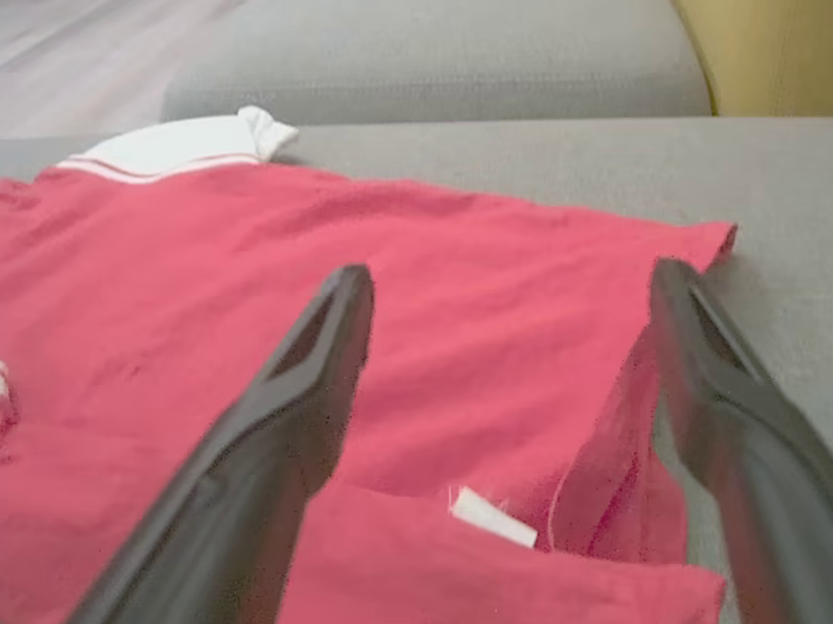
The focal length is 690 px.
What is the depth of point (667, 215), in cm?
35.9
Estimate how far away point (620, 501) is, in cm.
21.1
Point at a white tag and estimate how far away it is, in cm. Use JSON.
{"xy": [472, 506], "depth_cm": 20.5}
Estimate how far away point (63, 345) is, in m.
0.299
